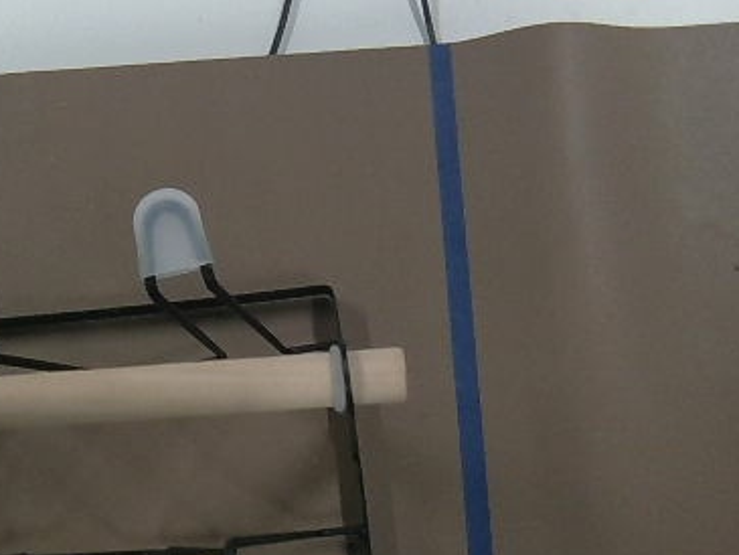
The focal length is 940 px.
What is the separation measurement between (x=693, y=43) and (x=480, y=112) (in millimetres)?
119

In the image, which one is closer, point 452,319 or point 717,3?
point 452,319

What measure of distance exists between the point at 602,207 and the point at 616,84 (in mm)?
68

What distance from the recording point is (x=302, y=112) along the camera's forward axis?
19.61 inches

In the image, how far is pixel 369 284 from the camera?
0.48 meters

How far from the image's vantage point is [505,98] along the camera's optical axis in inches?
19.92

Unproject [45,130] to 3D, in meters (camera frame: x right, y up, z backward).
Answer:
(-0.170, 0.078, -0.483)

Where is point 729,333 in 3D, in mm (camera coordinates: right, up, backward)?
(176, -28, -485)

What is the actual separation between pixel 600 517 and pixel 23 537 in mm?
275

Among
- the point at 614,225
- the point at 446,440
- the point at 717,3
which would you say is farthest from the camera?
the point at 717,3

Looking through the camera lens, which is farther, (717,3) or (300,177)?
(717,3)

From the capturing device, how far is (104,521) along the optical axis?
17.10 inches

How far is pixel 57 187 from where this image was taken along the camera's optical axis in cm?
47.6

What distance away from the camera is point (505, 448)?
1.513ft

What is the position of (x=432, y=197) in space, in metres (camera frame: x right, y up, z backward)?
(0.032, 0.041, -0.491)

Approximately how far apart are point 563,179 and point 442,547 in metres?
0.20

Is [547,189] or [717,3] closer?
[547,189]

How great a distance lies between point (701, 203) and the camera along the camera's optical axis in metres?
0.50

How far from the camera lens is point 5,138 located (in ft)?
1.57

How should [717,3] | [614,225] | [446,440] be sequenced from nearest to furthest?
[446,440]
[614,225]
[717,3]

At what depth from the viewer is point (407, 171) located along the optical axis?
1.618 feet

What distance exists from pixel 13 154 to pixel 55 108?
0.110 feet

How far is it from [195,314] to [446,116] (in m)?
0.17
